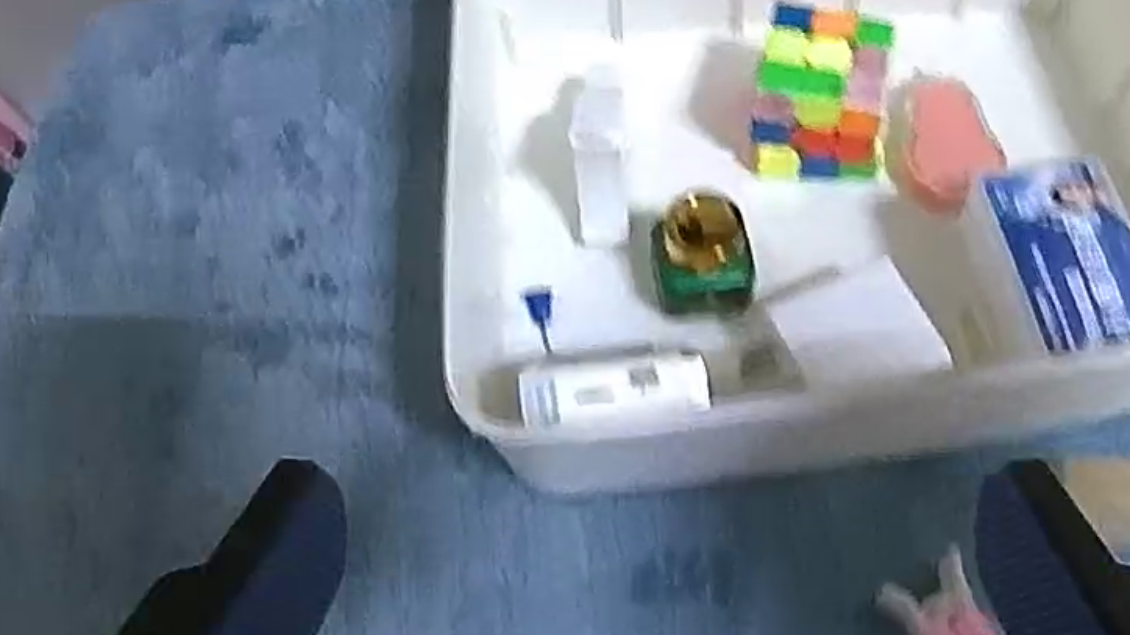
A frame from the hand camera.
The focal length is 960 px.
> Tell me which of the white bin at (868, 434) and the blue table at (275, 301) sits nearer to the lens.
The white bin
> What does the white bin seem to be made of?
Plastic
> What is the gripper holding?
The gripper isn't holding anything.
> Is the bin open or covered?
Open
